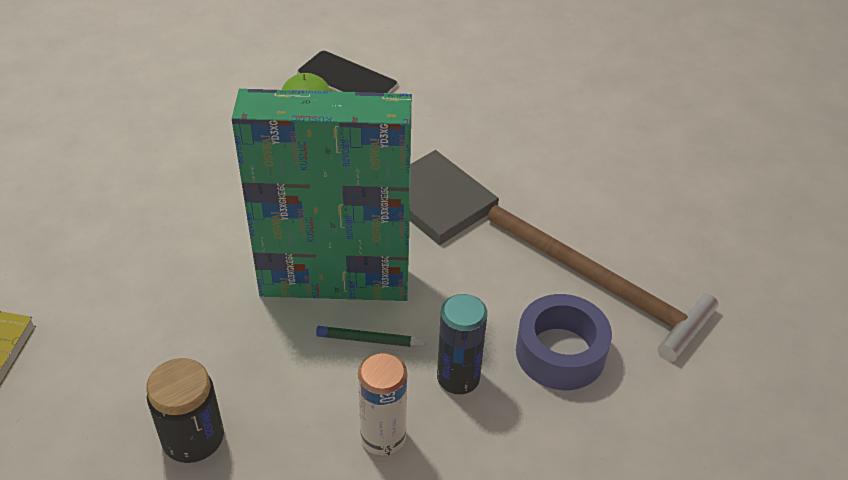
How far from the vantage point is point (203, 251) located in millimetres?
1318

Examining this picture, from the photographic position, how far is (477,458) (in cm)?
111.0

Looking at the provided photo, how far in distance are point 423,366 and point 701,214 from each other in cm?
48.5

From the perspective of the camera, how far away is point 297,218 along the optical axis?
1157mm

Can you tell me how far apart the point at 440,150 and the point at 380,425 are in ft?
1.772

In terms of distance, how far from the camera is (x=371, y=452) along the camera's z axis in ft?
3.625

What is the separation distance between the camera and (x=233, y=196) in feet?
4.568

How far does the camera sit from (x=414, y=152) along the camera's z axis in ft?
4.811

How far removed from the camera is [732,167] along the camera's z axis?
4.791 feet

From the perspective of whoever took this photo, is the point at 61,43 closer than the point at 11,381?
No

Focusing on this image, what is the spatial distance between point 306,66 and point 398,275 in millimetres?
518

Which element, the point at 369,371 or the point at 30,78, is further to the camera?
the point at 30,78

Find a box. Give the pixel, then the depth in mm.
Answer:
[326,191], 1123 mm

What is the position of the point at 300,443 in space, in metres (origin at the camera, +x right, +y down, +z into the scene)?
(-0.143, 0.236, 1.118)

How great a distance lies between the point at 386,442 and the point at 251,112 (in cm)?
39.5

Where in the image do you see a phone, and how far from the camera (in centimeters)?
(347,75), 157.9 centimeters

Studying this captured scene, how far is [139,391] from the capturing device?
3.810 feet

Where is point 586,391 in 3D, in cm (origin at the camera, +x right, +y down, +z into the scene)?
(19.8, 18.5, 117.7)

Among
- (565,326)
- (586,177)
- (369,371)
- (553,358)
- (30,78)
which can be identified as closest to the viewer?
(369,371)
